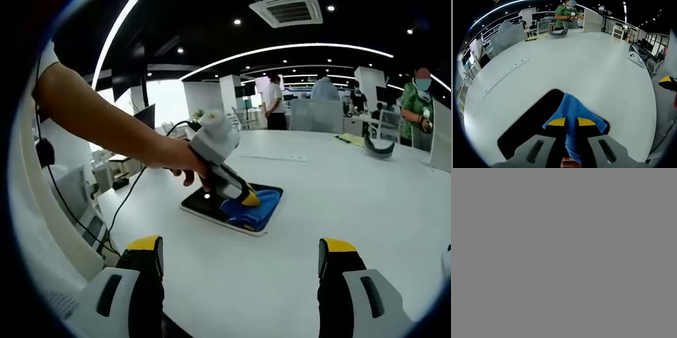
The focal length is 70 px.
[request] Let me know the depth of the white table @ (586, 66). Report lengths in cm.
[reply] 24.9 cm
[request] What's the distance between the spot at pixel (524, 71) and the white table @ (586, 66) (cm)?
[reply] 22.4 cm
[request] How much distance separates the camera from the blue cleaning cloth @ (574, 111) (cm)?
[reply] 12.1 cm
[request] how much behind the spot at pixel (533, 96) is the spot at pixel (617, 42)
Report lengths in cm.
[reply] 46.4 cm
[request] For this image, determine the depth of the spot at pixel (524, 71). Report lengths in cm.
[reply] 23.3 cm
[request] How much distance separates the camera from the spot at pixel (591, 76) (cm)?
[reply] 21.8 cm
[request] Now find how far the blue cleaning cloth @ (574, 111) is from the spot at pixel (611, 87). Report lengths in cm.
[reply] 14.0 cm
